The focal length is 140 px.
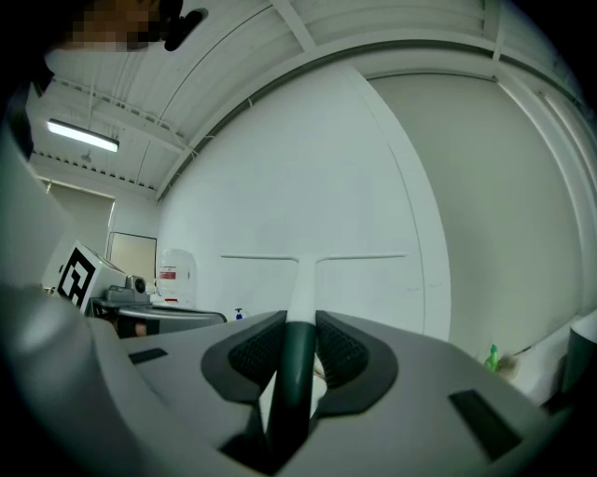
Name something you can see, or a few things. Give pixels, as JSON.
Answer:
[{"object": "handle", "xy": [297, 372]}, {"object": "blade", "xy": [312, 257]}]

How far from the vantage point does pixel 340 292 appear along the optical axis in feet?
1.586

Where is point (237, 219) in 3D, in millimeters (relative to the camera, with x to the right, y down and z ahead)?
(-389, -116, 832)

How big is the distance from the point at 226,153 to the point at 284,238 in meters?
1.152

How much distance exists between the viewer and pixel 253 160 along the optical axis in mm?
881

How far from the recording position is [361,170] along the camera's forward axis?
0.521 m

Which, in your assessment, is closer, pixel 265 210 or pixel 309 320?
pixel 309 320

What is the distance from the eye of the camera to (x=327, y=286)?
509 millimetres

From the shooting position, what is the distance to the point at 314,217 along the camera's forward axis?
584 millimetres

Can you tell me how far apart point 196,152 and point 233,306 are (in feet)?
7.215

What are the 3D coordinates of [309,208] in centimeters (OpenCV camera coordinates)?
(4.1, -13.0, 60.4)

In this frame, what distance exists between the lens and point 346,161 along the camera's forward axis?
0.558 meters

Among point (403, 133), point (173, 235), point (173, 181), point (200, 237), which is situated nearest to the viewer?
point (403, 133)

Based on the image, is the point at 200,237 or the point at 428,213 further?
the point at 200,237

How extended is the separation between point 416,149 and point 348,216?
1.391 feet

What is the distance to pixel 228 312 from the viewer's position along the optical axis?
0.745m

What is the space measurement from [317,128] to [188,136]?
81.87 inches

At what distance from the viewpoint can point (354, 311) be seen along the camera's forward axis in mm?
447
